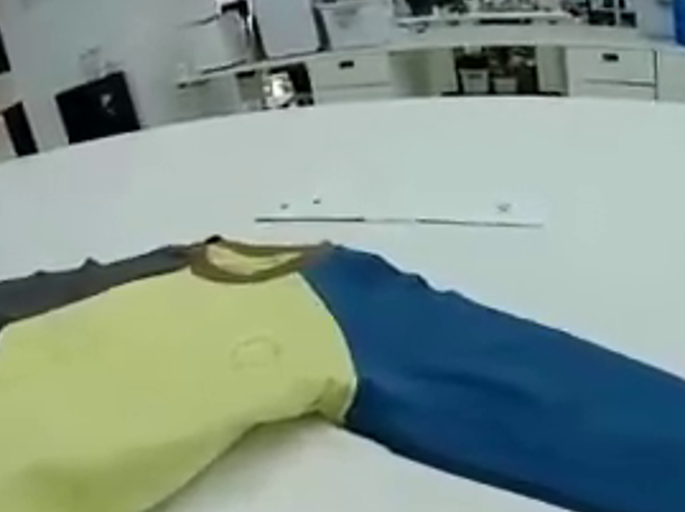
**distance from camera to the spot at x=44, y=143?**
roughly 289.2 centimeters

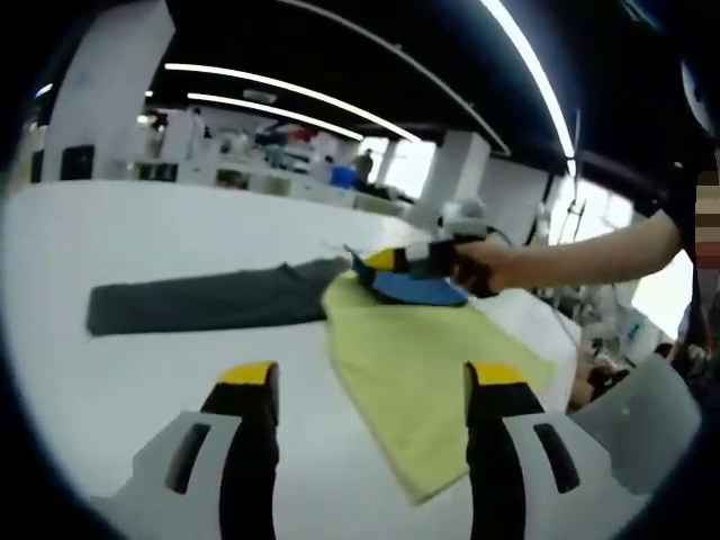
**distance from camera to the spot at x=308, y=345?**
roughly 24.2 centimeters

